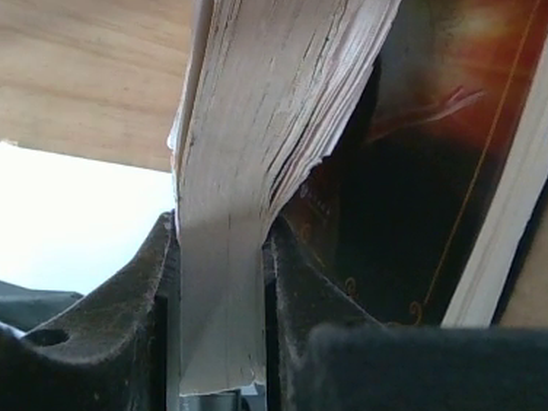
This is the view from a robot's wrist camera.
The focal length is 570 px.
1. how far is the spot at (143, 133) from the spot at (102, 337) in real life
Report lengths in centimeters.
16.8 cm
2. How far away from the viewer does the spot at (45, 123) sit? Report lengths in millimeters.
218 mm
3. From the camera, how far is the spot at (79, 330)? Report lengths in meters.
0.079 m
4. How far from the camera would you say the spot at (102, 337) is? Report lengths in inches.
3.0 in
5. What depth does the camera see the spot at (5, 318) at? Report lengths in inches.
14.6 in
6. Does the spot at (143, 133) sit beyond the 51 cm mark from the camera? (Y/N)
N
